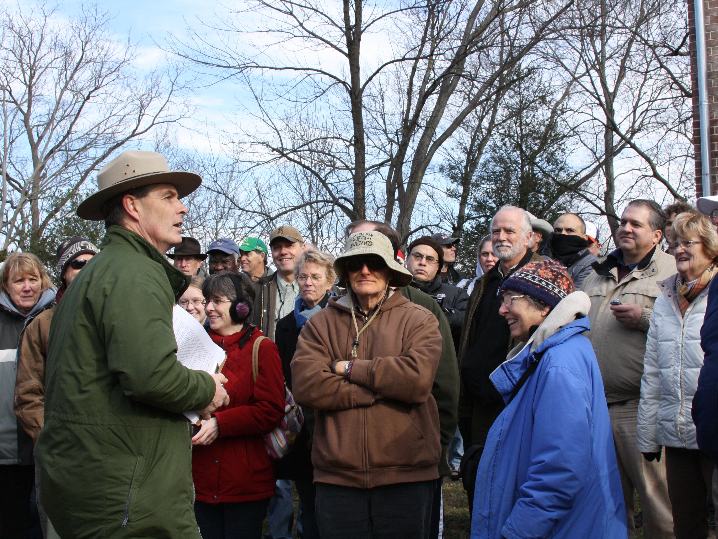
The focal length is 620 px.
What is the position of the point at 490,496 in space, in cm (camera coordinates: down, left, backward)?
(92, -53, -250)

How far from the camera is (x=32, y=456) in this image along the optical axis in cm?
415

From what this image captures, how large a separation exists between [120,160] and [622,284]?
11.0 feet

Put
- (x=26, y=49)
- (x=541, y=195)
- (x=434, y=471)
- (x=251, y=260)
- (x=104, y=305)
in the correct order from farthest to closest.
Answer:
(x=26, y=49) → (x=541, y=195) → (x=251, y=260) → (x=434, y=471) → (x=104, y=305)

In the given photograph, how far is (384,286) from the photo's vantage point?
11.3 feet

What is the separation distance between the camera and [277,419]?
3.64 meters

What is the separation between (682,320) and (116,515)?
3.11m

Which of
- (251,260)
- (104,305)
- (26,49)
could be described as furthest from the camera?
(26,49)

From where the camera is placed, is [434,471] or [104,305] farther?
[434,471]

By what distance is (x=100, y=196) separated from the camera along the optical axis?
2.49 m

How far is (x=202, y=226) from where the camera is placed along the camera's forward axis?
19.2 m

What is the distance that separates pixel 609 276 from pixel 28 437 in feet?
13.7

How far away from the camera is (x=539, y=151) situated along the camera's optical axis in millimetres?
16467

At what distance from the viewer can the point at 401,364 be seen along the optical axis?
301cm

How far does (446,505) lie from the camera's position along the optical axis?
18.7ft

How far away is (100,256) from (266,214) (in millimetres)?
10075

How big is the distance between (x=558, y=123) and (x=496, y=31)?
7098 mm

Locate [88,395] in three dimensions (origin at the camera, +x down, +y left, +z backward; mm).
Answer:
(444, 956, -2209)

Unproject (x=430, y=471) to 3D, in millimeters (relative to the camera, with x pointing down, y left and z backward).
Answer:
(1002, -358, -3090)

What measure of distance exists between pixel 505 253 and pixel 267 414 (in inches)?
76.0

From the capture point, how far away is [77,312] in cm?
225

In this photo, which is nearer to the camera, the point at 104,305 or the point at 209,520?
the point at 104,305
